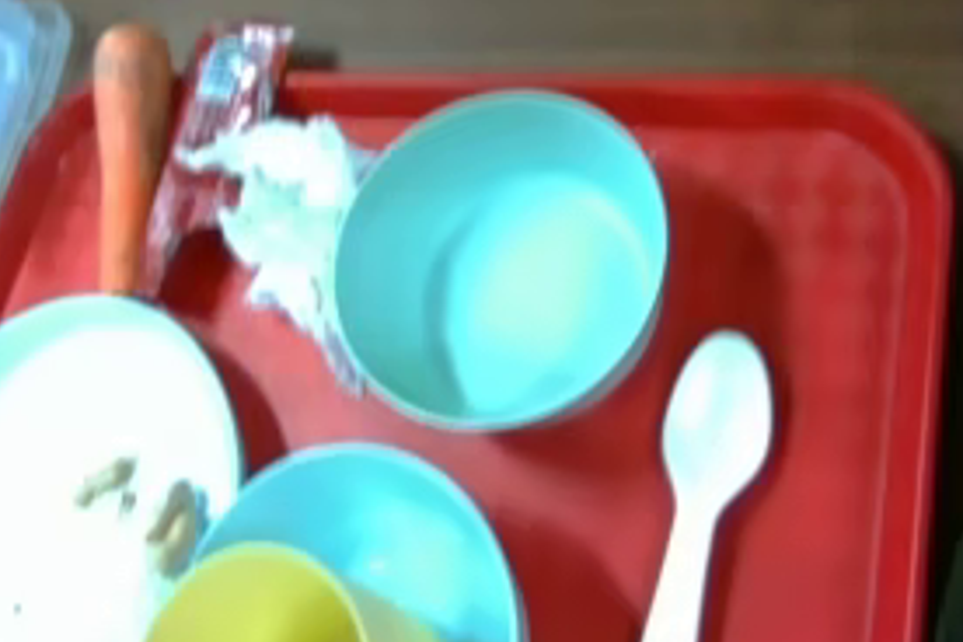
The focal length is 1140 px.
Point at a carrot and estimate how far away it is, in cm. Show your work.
Pixel: (134, 54)
Edge pixels: (134, 26), (134, 291)
Span in the image = 291 - 26 = 265 px
Actual span ≈ 11.7 cm
Distance from the camera = focal length * actual span / span in the image = 1140 * 11.7 / 265 = 50.3 cm
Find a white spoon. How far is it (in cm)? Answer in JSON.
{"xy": [717, 430], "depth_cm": 36.2}
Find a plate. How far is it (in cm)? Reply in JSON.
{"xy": [81, 389], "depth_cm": 48.0}
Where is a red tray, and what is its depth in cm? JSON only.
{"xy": [811, 200], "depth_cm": 39.3}
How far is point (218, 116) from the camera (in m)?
0.492
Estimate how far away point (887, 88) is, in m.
0.400
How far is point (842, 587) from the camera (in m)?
0.338
